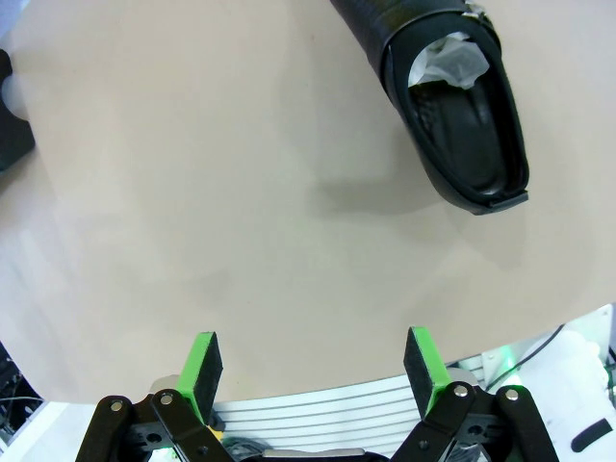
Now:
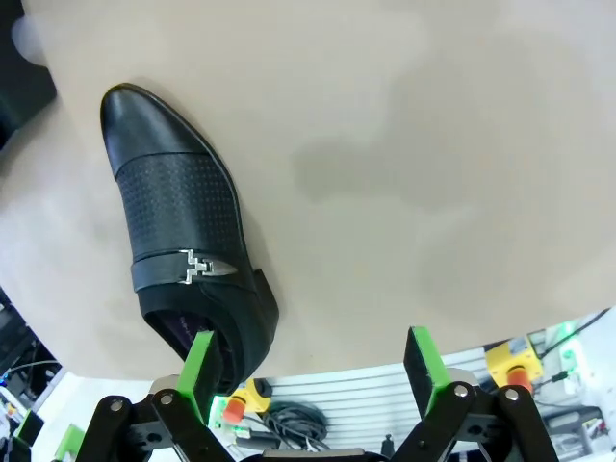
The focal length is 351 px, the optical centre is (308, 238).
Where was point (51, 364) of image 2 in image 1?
[31, 400]
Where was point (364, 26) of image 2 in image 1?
[255, 96]
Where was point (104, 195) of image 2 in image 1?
[69, 233]
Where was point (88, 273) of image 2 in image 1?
[55, 301]
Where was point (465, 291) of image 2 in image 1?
[364, 322]
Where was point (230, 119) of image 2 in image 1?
[160, 175]
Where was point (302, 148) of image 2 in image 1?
[213, 198]
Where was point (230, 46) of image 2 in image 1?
[159, 115]
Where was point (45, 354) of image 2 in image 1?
[25, 390]
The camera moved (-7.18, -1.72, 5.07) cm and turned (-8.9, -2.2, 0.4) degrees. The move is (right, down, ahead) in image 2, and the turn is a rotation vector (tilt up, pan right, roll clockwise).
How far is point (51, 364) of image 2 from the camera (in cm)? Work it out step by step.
In image 1: (31, 400)
Lens distortion: too large to triangulate
Estimated depth ≈ 216.9 cm
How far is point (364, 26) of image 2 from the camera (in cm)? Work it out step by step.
In image 1: (255, 96)
Lens distortion: too large to triangulate
Estimated depth ≈ 20.2 cm
